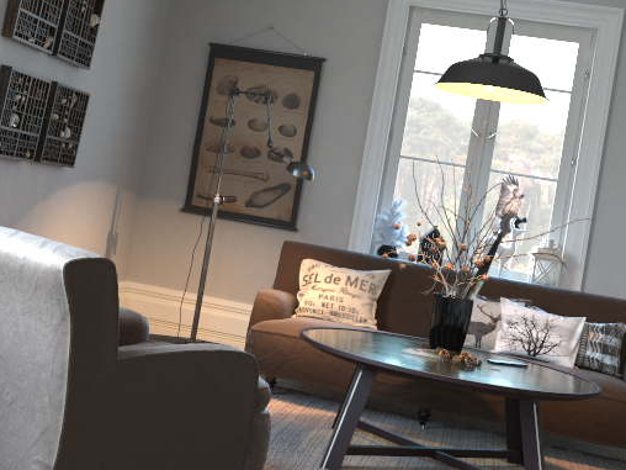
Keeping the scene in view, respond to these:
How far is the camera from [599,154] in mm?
6790

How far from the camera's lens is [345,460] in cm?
470

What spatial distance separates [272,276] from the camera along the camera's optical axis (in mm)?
7127

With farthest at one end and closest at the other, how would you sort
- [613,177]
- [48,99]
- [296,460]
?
[613,177]
[48,99]
[296,460]

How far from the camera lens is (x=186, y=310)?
7166 mm

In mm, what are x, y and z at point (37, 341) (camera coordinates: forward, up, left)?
(3249, -318, 824)

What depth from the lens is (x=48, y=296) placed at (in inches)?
125

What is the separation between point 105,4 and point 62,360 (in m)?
3.34

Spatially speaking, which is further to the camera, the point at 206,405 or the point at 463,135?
the point at 463,135

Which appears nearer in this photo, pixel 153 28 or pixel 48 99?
pixel 48 99

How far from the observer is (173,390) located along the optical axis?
132 inches

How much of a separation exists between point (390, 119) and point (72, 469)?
14.0 ft

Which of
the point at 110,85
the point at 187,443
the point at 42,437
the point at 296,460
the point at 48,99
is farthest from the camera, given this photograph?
the point at 110,85

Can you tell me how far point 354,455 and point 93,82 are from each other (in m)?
2.59

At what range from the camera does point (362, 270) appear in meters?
6.42

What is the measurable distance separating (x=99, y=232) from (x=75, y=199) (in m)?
0.52

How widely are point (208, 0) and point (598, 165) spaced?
2.71 metres

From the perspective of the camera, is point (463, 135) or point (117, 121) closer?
point (117, 121)

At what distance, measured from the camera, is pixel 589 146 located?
268 inches

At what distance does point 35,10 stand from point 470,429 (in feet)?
10.2

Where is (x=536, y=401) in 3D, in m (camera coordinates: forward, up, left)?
(4.50, -0.66, -0.89)

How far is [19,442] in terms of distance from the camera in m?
3.29

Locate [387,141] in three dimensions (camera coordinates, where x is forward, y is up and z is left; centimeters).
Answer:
(703, 60, -48)
